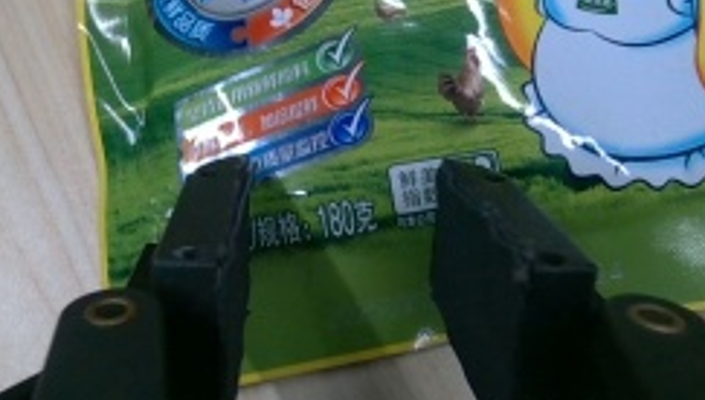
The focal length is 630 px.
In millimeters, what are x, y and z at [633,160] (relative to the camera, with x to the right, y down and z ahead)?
(54, -8, 128)

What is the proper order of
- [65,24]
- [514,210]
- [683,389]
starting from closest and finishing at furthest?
[683,389] → [514,210] → [65,24]

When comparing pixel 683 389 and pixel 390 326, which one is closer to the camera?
pixel 683 389

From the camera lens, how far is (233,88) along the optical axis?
0.128m

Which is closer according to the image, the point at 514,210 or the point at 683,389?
the point at 683,389

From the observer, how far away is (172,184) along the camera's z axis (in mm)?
123

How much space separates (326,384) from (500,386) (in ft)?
0.148

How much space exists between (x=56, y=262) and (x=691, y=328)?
0.342ft

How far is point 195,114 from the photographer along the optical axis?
0.127 meters

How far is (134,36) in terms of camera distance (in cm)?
13.3

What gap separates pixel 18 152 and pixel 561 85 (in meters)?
0.113

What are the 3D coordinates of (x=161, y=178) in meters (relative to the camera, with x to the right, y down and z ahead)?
(-0.039, -0.004, 0.124)

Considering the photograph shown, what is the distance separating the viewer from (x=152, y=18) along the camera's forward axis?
0.438 feet

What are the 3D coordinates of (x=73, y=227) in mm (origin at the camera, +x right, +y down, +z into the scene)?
(-55, 6, 121)

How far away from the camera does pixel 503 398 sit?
0.251 feet

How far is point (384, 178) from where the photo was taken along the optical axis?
12.3cm

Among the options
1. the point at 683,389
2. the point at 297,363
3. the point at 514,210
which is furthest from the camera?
the point at 297,363

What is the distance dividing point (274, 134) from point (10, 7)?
0.072 m

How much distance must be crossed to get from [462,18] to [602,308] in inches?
3.14

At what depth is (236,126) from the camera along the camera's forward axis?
0.414 ft

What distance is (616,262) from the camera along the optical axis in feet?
0.409

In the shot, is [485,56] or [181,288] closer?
[181,288]
